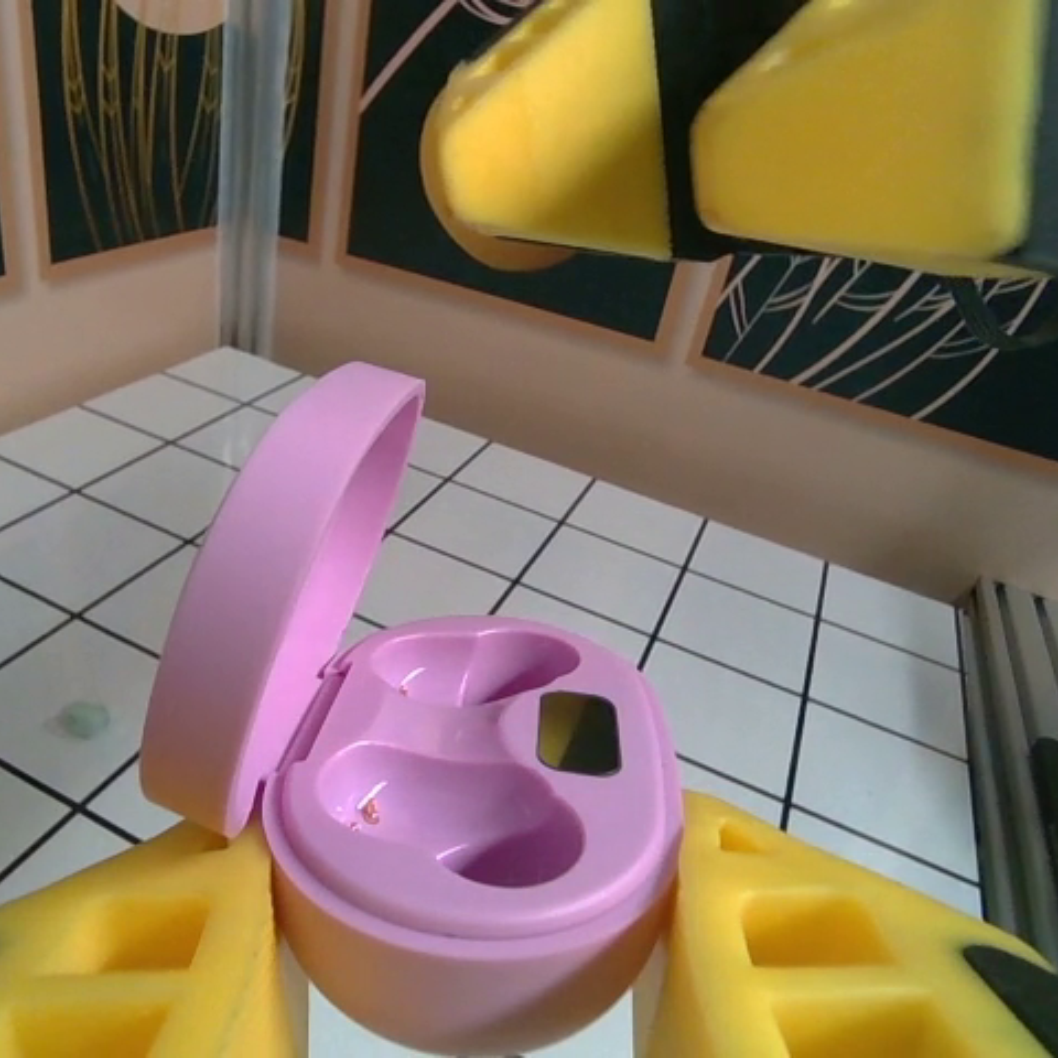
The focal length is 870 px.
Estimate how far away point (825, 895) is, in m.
0.069
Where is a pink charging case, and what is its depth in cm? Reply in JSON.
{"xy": [463, 776], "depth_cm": 8.6}
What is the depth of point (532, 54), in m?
0.157
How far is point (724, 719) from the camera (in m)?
0.520
